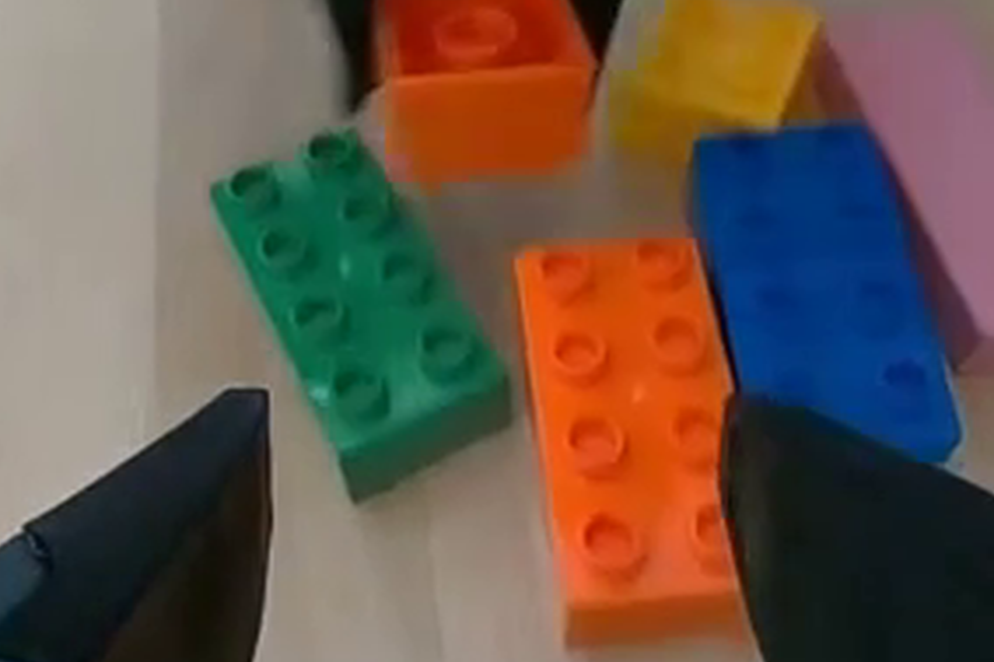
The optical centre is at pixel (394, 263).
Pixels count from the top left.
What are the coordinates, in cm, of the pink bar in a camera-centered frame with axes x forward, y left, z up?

(20.2, -10.3, 1.4)

